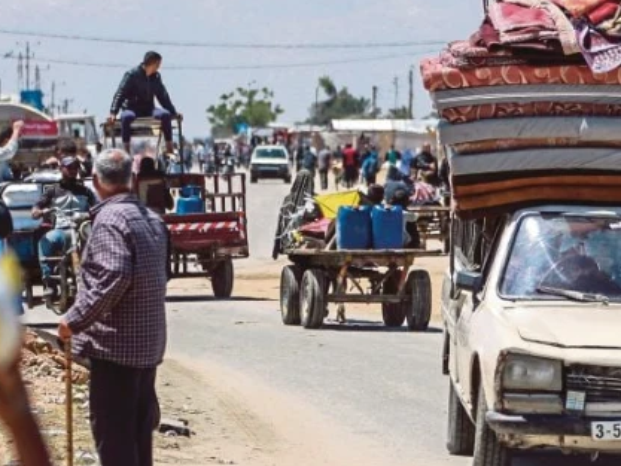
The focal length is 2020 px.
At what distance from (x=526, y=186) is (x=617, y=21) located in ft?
4.01

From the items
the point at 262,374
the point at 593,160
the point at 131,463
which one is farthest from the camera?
the point at 262,374

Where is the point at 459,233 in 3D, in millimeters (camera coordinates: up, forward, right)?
(0, 15421, 1140)

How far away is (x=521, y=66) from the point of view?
43.7ft

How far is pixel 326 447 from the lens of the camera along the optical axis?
13935 mm

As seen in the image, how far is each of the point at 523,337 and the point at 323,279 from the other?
1347 cm

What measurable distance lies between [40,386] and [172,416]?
1.89 meters

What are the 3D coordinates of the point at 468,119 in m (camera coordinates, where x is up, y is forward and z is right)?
(0.77, 13.65, 1.07)

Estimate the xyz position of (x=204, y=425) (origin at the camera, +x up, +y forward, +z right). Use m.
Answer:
(-1.45, 15.20, -0.80)

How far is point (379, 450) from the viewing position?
1372 cm

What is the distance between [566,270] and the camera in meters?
12.4

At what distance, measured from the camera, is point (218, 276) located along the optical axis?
30916mm

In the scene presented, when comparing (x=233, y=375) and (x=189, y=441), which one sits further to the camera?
(x=233, y=375)

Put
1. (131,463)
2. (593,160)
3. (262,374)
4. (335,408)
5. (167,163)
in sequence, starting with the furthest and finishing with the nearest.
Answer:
(167,163) → (262,374) → (335,408) → (593,160) → (131,463)

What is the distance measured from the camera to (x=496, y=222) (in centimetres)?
1403

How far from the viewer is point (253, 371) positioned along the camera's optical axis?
1972 centimetres

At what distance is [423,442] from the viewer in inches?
557

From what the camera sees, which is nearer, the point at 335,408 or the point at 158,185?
the point at 335,408

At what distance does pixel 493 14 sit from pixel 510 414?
3602mm

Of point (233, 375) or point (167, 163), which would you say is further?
point (167, 163)

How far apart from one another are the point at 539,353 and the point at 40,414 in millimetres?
5044

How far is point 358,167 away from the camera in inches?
2602

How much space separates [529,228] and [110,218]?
12.4 feet
